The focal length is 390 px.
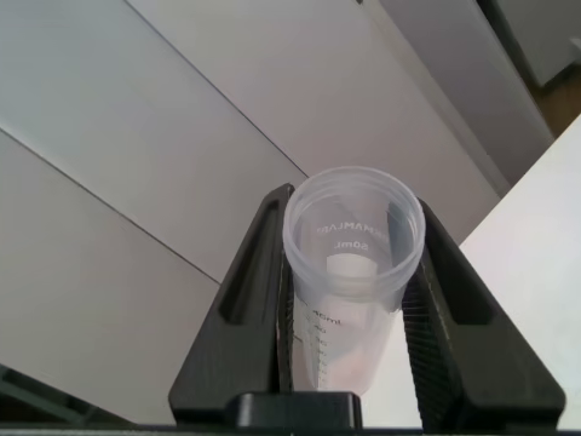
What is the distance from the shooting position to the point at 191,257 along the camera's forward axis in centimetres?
107.2

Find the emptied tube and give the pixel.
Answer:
(346, 273)

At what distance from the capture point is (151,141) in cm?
95.5

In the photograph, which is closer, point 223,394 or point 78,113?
point 223,394

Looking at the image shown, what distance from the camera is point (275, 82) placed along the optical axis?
0.894 metres

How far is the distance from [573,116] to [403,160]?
0.777 metres

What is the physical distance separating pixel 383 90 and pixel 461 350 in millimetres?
833

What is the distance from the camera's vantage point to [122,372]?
3.107 ft

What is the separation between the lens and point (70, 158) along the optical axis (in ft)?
3.019

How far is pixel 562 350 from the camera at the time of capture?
26.0 cm

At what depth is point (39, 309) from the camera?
0.870 m

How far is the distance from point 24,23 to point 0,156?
28.5 centimetres

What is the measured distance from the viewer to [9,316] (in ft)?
2.748

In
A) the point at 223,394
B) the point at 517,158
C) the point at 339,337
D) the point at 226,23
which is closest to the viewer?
the point at 223,394

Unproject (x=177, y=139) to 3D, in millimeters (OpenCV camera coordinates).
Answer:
(-276, -191, 969)

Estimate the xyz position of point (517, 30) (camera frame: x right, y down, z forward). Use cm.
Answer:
(78.4, -64.5, 130.8)

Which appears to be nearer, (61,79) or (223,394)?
(223,394)

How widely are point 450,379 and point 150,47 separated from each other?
98.6cm
